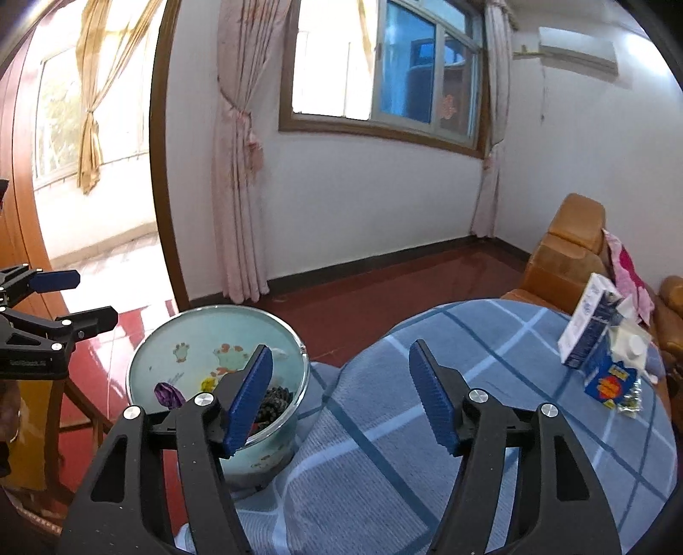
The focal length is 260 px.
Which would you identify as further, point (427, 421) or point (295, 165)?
point (295, 165)

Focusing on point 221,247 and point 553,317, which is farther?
point 221,247

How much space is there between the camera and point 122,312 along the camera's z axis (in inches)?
45.67

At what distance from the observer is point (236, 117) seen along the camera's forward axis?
796mm

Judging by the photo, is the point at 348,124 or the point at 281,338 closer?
the point at 281,338

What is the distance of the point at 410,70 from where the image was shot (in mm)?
1256

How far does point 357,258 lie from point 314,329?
606 millimetres

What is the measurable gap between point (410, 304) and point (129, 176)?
2.774 meters

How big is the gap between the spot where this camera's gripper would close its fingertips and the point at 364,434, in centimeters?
11.6

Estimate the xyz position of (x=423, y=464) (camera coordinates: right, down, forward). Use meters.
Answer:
(0.071, 0.153, 0.171)

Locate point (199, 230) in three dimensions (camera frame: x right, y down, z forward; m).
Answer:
(-0.603, -0.217, 1.019)

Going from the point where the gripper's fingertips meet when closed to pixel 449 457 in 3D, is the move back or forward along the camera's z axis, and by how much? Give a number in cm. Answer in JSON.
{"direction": "forward", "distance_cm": 4.7}

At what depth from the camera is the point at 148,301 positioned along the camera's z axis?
128.0cm

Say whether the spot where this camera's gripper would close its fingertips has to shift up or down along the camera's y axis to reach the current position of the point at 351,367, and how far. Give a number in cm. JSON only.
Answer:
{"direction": "down", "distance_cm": 5.7}

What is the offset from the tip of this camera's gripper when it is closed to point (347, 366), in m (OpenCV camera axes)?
(0.010, 0.058, 0.151)

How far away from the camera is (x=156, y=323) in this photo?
1.133m

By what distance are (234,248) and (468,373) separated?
991 millimetres

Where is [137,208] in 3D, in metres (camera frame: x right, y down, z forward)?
(-2.050, -0.737, 2.043)

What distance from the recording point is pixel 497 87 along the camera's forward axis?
4.963 feet

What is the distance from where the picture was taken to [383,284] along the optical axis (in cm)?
165.5

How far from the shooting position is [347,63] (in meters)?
1.048

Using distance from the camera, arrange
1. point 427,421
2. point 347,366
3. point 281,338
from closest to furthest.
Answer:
1. point 427,421
2. point 347,366
3. point 281,338

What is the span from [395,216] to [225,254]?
43.24 inches

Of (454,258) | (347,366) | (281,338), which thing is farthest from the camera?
(454,258)

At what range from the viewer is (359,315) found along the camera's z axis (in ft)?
4.493

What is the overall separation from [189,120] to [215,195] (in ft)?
1.131

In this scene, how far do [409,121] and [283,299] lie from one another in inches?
53.40
